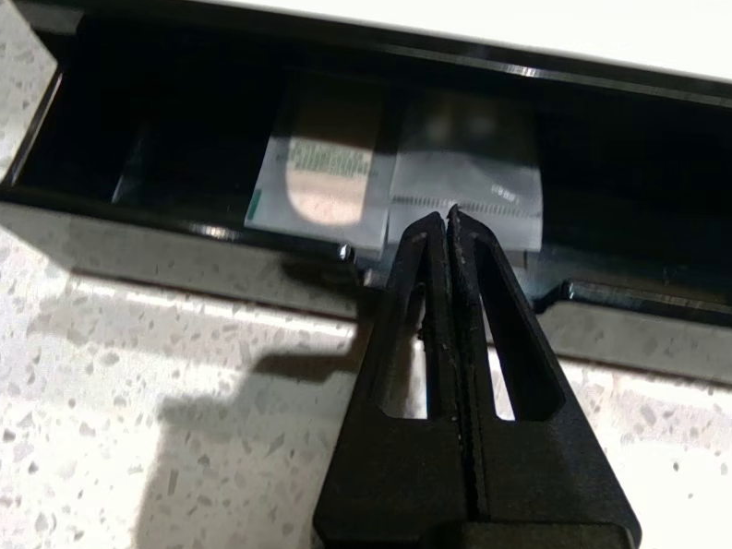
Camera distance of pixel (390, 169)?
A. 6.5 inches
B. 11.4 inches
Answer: A.
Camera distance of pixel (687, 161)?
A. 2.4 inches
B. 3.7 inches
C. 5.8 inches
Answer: C.
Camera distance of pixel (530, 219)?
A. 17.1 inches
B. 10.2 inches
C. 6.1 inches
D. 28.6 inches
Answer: C.
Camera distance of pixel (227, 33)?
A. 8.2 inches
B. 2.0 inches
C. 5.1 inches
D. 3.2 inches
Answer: C.
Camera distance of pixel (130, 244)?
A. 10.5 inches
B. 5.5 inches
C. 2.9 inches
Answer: B.
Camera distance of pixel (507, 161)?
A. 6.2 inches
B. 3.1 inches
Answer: A.
